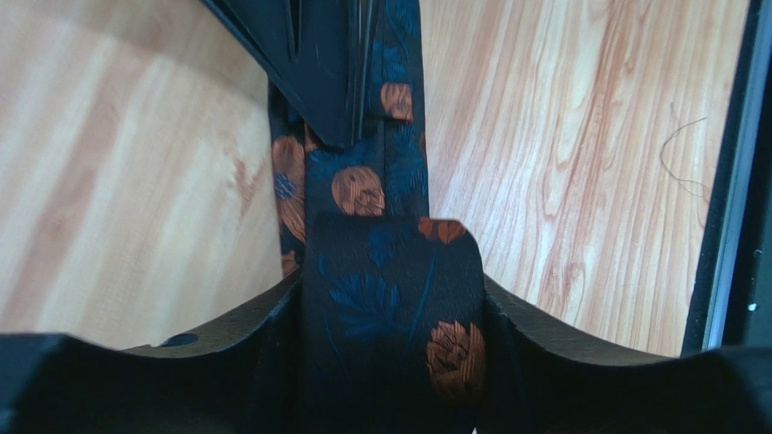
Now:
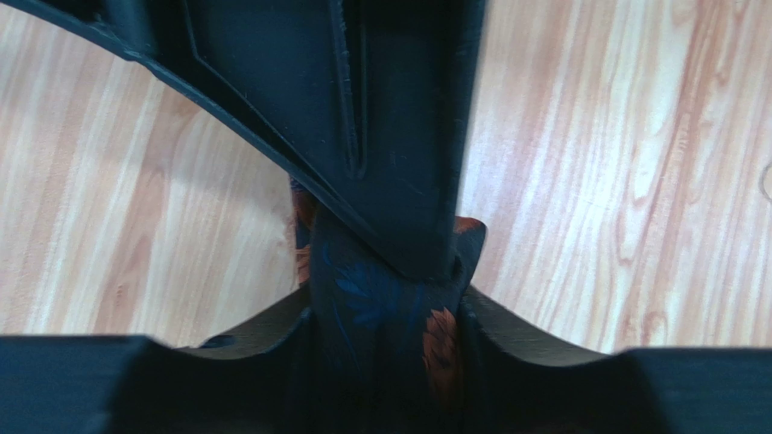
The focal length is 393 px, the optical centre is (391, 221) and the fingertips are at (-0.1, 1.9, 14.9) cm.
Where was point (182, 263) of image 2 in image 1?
[127, 198]
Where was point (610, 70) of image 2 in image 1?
[538, 51]
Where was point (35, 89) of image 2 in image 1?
out of view
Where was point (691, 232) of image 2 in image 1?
[605, 195]
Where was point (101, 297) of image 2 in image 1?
[36, 229]
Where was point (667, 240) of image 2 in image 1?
[585, 200]
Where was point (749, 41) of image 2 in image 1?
[650, 39]
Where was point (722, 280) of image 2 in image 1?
[631, 237]
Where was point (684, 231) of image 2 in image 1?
[599, 193]
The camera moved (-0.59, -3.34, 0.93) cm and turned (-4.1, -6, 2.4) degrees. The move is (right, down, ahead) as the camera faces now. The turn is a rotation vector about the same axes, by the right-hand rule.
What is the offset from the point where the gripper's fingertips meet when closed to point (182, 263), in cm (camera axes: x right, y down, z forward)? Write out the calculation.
In image 1: (127, 198)
Lens distortion: small
With the camera's turn undone = (127, 198) rotated by (4.1, 6, -2.4) degrees = (181, 182)
Shift in y = 182 - 263 = -81 px
Pixels from centre = 182 - 221 = -39 px
Depth = (focal length * move down - pixels from centre * move ahead) / shift = (393 * (-3.34) - (-39) * 0.93) / (-81) = (-1312.62 - (-36.27)) / (-81) = -1276.35 / (-81) = 15.8 cm
Right of the camera = (x - centre x) * depth / focal length = (182 - 391) * 15.8 / 393 = -8.4 cm
Down from the camera = (y - centre y) * depth / focal length = (263 - 221) * 15.8 / 393 = 1.7 cm
Offset = (right, down, depth) - fingertips = (-8.4, 1.7, 15.8) - (-0.1, 1.9, 14.9) = (-8.3, -0.2, 0.9) cm
Between the fingers? no
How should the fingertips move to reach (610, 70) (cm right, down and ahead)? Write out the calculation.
In image 1: (538, 51)
Lens distortion: small
With the camera's turn undone = (538, 51) rotated by (4.1, 6, -2.4) degrees = (585, 0)
Shift in y = 0 - 70 = -70 px
Pixels from centre = 0 - 221 = -221 px
Depth = (focal length * move down - pixels from centre * move ahead) / shift = (393 * (-3.34) - (-221) * 0.93) / (-70) = (-1312.62 - (-205.53)) / (-70) = -1107.09 / (-70) = 15.8 cm
Right of the camera = (x - centre x) * depth / focal length = (610 - 391) * 15.8 / 393 = 8.8 cm
Down from the camera = (y - centre y) * depth / focal length = (70 - 221) * 15.8 / 393 = -6.1 cm
Offset = (right, down, depth) - fingertips = (8.8, -6.1, 15.8) - (-0.1, 1.9, 14.9) = (8.9, -8.0, 0.9) cm
Between the fingers? no
